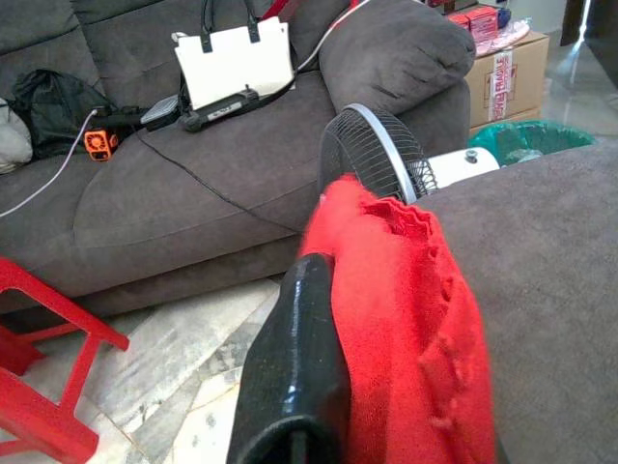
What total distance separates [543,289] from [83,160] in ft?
3.763

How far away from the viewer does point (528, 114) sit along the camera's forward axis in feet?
3.297

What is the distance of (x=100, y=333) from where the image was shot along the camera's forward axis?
101.5 cm

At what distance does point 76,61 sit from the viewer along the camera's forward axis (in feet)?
3.800

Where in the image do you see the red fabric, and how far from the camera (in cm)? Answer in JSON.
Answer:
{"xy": [409, 320], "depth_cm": 6.4}

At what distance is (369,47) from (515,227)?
573mm

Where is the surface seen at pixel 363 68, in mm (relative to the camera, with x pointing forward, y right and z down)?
(739, 105, -300)

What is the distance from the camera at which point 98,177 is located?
969 millimetres

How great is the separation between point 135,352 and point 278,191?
630 mm

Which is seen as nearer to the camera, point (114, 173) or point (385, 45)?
point (385, 45)

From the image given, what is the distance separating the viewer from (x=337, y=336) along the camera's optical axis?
0.204 ft

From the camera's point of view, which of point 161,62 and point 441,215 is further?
point 161,62

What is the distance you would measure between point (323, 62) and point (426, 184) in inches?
24.29

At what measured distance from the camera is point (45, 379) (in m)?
1.077

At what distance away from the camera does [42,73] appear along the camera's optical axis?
110.5cm

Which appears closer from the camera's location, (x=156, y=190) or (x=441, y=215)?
(x=441, y=215)

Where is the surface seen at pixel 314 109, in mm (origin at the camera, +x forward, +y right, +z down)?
(878, 14, -262)

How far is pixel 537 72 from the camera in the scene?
37.00 inches
